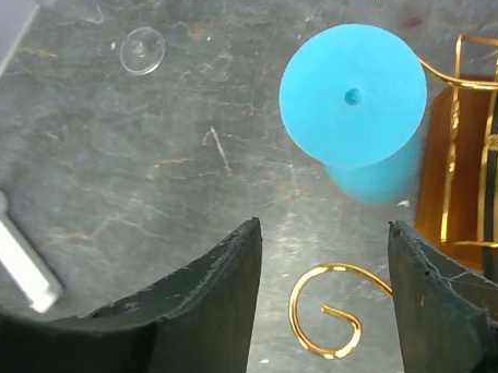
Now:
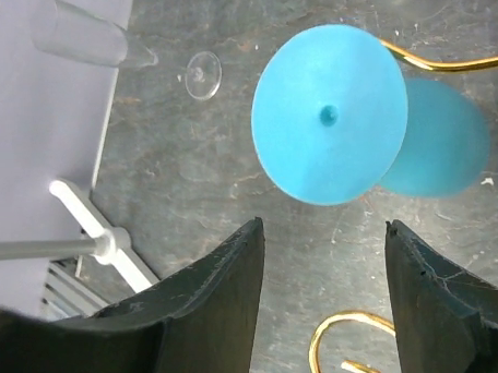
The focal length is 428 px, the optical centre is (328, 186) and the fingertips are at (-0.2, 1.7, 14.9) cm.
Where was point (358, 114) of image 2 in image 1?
[380, 101]
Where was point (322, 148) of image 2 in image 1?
[342, 122]
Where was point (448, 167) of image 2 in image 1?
[387, 180]
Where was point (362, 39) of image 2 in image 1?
[396, 43]
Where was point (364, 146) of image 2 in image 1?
[381, 126]
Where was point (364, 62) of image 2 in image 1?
[395, 61]
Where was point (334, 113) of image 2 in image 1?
[357, 96]
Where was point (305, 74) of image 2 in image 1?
[339, 59]
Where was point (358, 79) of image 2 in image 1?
[386, 73]
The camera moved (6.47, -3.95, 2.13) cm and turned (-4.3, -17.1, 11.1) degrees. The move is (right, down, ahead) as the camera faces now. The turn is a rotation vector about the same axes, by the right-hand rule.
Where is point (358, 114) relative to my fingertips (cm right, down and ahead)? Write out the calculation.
Same point in image 1: (380, 101)
Lens distortion: small
With the camera's turn undone = (380, 101) rotated by (4.3, 17.1, -11.1) degrees = (497, 36)
Shift in x = 497 - 358 = 139 px
Pixels from centre = 497 - 328 = 169 px
Depth = (focal length × move right - pixels from centre × move ahead) / shift = (428 × 6.47 - 169 × 2.13) / 139 = (2769.16 - 359.97) / 139 = 2409.19 / 139 = 17.3 cm
Right of the camera = (x - centre x) × depth / focal length = (358 - 328) × 17.3 / 428 = 1.2 cm
Down from the camera = (y - centre y) × depth / focal length = (114 - 186) × 17.3 / 428 = -2.9 cm
From the fingertips = (right, down, depth) - fingertips = (1.2, -2.9, 17.3) - (-0.2, 1.7, 14.9) = (1.4, -4.6, 2.4) cm
Would closing now pinch that exact spot? no
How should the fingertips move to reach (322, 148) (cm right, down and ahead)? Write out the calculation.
Same point in image 1: (342, 122)
Lens distortion: small
With the camera's turn undone = (342, 122) rotated by (4.3, 17.1, -11.1) degrees = (458, 70)
Shift in x = 458 - 322 = 136 px
Pixels from centre = 458 - 328 = 130 px
Depth = (focal length × move right - pixels from centre × move ahead) / shift = (428 × 6.47 - 130 × 2.13) / 136 = (2769.16 - 276.9) / 136 = 2492.26 / 136 = 18.3 cm
Right of the camera = (x - centre x) × depth / focal length = (322 - 328) × 18.3 / 428 = -0.3 cm
Down from the camera = (y - centre y) × depth / focal length = (148 - 186) × 18.3 / 428 = -1.6 cm
From the fingertips = (right, down, depth) - fingertips = (-0.3, -1.6, 18.3) - (-0.2, 1.7, 14.9) = (-0.1, -3.3, 3.4) cm
Would closing now pinch that exact spot? no
